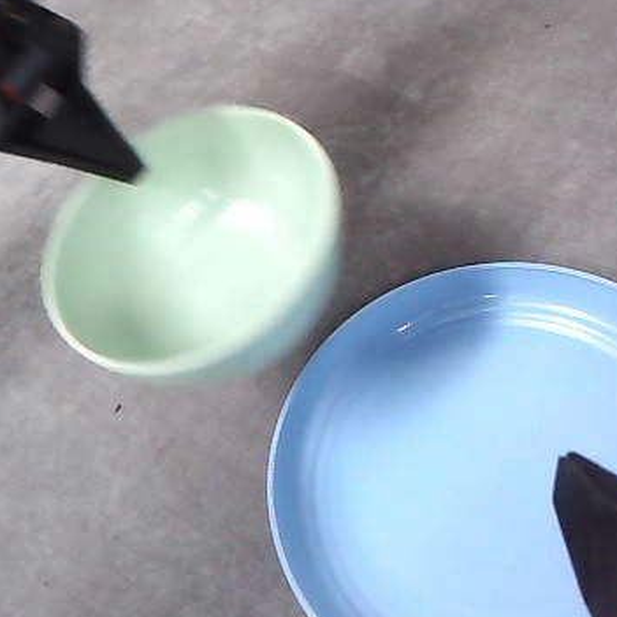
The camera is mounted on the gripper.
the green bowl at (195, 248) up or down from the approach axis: down
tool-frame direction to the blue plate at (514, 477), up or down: down
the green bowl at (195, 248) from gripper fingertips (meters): 0.297
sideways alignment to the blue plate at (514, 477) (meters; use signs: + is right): 0.109
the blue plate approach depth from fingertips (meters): 0.191
